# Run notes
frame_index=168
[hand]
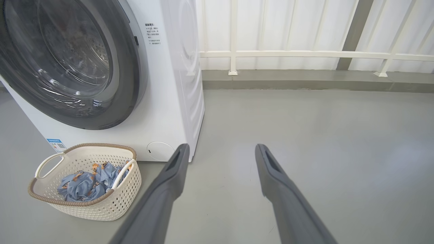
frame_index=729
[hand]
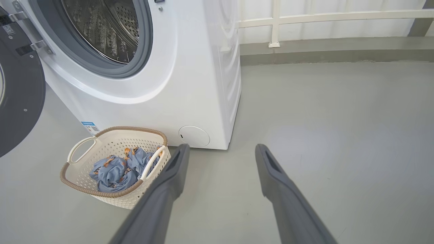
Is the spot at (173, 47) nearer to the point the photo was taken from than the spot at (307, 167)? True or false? True
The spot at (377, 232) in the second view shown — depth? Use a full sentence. The photo places the spot at (377, 232) in the second view shown at a depth of 348 millimeters.
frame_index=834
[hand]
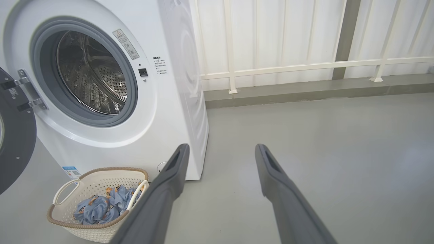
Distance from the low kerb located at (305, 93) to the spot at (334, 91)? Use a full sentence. The distance separating the spot at (334, 91) and the low kerb located at (305, 93) is roughly 201 millimeters.
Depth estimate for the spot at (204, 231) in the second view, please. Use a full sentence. The spot at (204, 231) in the second view has a depth from the camera of 409 millimeters.
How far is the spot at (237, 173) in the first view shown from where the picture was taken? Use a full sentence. The estimated depth of the spot at (237, 173) in the first view shown from the camera is 632 millimeters.
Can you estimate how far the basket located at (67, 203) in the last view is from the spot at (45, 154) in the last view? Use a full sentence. The straight-line distance between the spot at (45, 154) in the last view and the basket located at (67, 203) in the last view is 758 millimeters.
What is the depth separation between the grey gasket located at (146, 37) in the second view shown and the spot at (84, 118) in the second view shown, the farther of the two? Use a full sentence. The spot at (84, 118) in the second view shown sits deeper in the scene than the grey gasket located at (146, 37) in the second view shown, by 252 millimeters.
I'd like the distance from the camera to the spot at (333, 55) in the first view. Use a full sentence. The distance from the camera to the spot at (333, 55) in the first view is 1171 millimeters.
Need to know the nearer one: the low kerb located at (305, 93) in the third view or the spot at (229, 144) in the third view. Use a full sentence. Between the spot at (229, 144) in the third view and the low kerb located at (305, 93) in the third view, the nearer to the camera turns out to be the spot at (229, 144) in the third view.
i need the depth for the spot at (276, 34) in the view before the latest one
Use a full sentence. The spot at (276, 34) in the view before the latest one is at a depth of 1067 millimeters.
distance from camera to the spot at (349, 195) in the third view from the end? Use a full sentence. Relative to the camera, the spot at (349, 195) in the third view from the end sits at a depth of 536 millimeters.
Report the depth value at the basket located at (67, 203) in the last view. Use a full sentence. In camera coordinates, the basket located at (67, 203) in the last view has a depth of 546 millimeters.
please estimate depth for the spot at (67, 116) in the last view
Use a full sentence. The z-distance from the camera to the spot at (67, 116) in the last view is 575 millimeters.
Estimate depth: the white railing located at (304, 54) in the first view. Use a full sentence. The estimated depth of the white railing located at (304, 54) in the first view from the camera is 1169 millimeters.
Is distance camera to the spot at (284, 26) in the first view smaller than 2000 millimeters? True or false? True
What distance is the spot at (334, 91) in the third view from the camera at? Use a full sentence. In camera coordinates, the spot at (334, 91) in the third view has a depth of 1212 millimeters.
